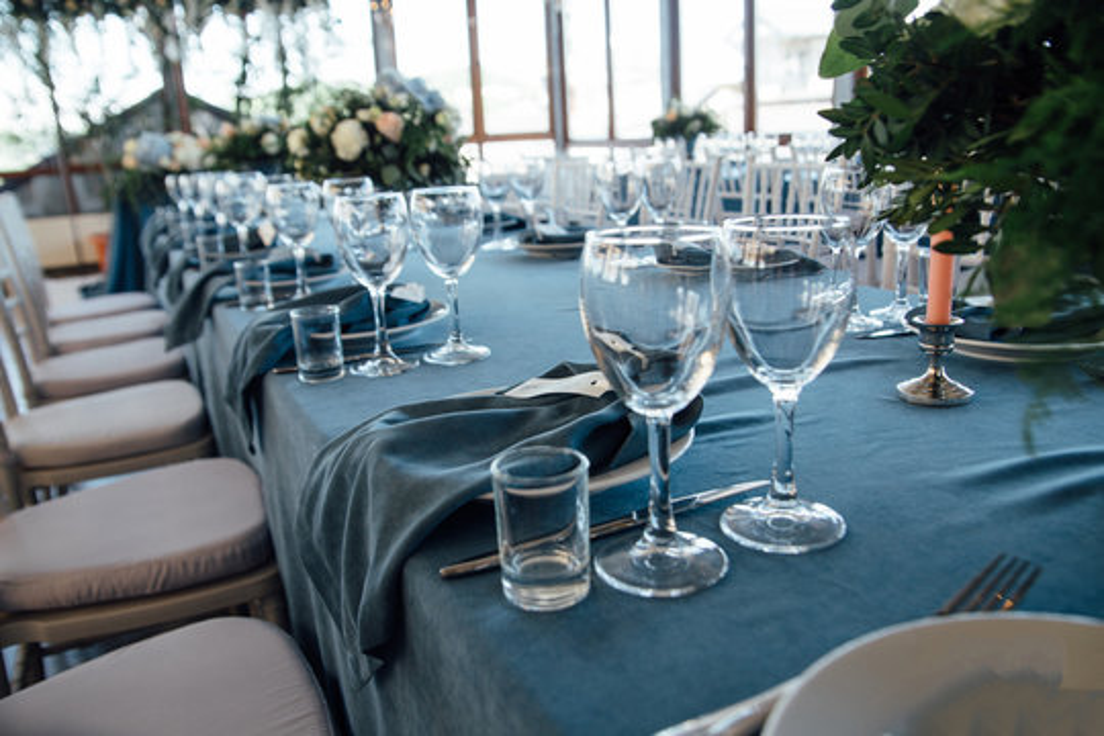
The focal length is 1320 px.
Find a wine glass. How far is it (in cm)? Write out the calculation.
Pixel: (657, 377)
Edge pixels: (653, 225), (661, 593)
Size in pixels = sqrt((661 - 653)^2 + (593 - 225)^2) = 368 px
True size: about 17.9 cm
Distance = focal length * true size / size in pixels = 1320 * 17.9 / 368 = 64.2 cm
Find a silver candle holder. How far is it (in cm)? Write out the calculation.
Pixel: (935, 373)
Edge pixels: (921, 311), (935, 405)
Size in pixels = sqrt((935 - 921)^2 + (405 - 311)^2) = 95 px
True size: about 6.5 cm
Distance = focal length * true size / size in pixels = 1320 * 6.5 / 95 = 90.3 cm
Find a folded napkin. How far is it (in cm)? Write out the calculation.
Pixel: (432, 483)
Edge pixels: (305, 565), (698, 401)
Size in pixels = sqrt((698 - 305)^2 + (565 - 401)^2) = 426 px
True size: about 24.7 cm
Distance = focal length * true size / size in pixels = 1320 * 24.7 / 426 = 76.5 cm
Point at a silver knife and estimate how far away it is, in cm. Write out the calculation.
Pixel: (610, 526)
Edge pixels: (442, 575), (765, 481)
Size in pixels = sqrt((765 - 442)^2 + (575 - 481)^2) = 336 px
True size: about 17.2 cm
Distance = focal length * true size / size in pixels = 1320 * 17.2 / 336 = 67.6 cm
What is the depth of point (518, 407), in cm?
81.8
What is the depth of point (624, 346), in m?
0.647
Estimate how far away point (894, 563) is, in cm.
66.2
